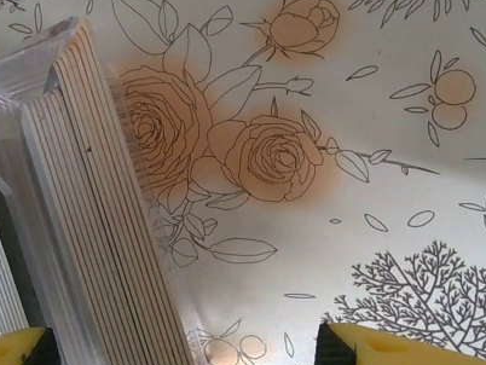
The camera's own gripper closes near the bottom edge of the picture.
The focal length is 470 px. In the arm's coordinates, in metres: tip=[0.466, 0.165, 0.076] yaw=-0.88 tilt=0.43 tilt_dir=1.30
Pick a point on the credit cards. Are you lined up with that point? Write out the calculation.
Credit cards: at (108, 242)
Where the gripper would land: (193, 337)
Gap right in the picture: about -0.018 m
Gap up in the picture: about 0.019 m
Picture right, in the arm's axes = (cos(yaw), sin(yaw)) = (cos(-0.88), sin(-0.88)) = (0.637, -0.771)
Picture up, in the arm's axes = (-sin(yaw), cos(yaw)) = (0.771, 0.637)
Move = gap right * picture right + gap up * picture up = -0.018 * (0.637, -0.771) + 0.019 * (0.771, 0.637) = (0.003, 0.026) m
New position = tip + move = (0.466, 0.165) + (0.003, 0.026) = (0.469, 0.191) m
Distance to move = sqrt(0.003^2 + 0.026^2) = 0.026 m
Lined up (within 0.02 m)? 0.026 >= 0.02, so no
